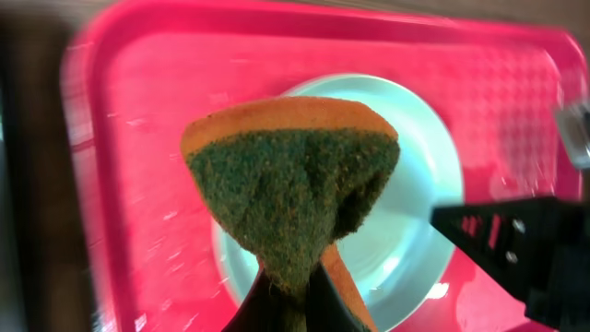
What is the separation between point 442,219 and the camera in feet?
0.752

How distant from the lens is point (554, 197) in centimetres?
17.7

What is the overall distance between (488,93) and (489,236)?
0.429 ft

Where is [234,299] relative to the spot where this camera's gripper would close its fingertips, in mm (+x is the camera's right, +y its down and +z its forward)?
(-41, 56, 107)

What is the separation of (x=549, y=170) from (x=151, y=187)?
36.4 centimetres

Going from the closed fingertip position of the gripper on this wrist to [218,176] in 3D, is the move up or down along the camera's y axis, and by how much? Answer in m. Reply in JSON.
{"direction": "up", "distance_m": 0.031}

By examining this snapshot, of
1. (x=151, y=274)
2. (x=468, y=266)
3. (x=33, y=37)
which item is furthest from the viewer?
(x=468, y=266)

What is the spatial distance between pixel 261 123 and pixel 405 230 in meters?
0.199

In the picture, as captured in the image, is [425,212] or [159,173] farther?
[425,212]

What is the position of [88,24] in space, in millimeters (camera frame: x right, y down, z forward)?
(-112, -77, 160)

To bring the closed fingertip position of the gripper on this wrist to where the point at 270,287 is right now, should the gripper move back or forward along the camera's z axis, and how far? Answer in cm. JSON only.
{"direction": "back", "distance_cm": 2.4}

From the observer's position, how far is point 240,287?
0.642 ft

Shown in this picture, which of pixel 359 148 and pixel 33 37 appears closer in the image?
pixel 359 148

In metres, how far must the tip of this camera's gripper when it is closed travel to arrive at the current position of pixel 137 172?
0.125

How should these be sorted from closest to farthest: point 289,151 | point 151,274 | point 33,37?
point 289,151 → point 33,37 → point 151,274

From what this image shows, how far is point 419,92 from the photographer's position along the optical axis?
0.772ft

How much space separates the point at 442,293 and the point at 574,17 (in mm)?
296

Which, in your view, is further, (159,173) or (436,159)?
(436,159)

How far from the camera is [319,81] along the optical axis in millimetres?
200

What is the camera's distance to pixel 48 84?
0.154 metres

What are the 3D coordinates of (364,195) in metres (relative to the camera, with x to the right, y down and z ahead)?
(0.018, 0.008, 0.080)

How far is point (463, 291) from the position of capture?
0.275m

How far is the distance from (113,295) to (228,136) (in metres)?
0.158

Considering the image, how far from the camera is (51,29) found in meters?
0.153

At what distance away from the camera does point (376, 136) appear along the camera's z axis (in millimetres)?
76

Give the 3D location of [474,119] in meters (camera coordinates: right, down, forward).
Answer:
(0.154, -0.041, 0.257)

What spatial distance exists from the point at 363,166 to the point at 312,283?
1.24 inches
